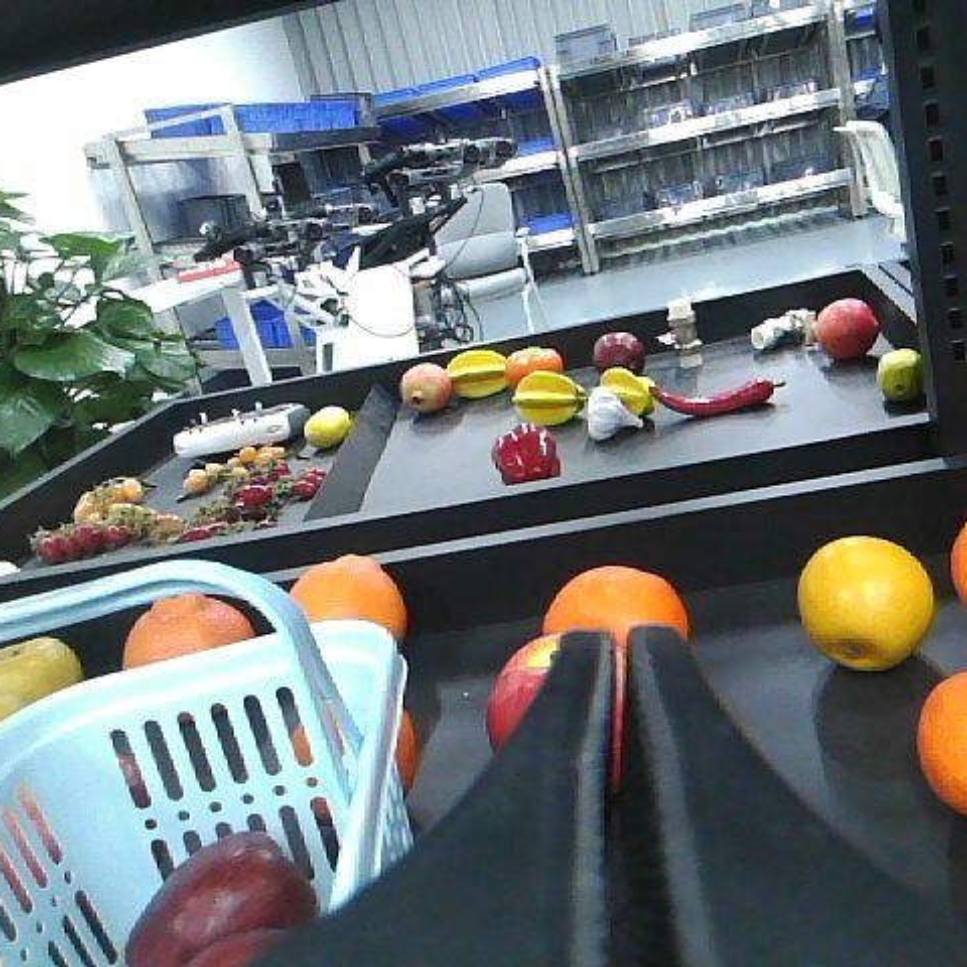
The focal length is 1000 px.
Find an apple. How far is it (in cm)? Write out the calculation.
Pixel: (847, 327)
Endpoints: (825, 306), (870, 350)
Size in pixels = √((870 - 825)² + (350 - 306)²) = 63 px
Actual size ≈ 8.0 cm
Distance = focal length · actual size / size in pixels = 1000 · 8.0 / 63 = 127.0 cm
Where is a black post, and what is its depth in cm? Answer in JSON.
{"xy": [927, 35], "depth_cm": 69.0}
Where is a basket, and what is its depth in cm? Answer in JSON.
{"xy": [125, 770], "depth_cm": 50.3}
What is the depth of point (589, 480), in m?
0.895
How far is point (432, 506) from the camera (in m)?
0.917
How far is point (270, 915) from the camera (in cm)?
45.2
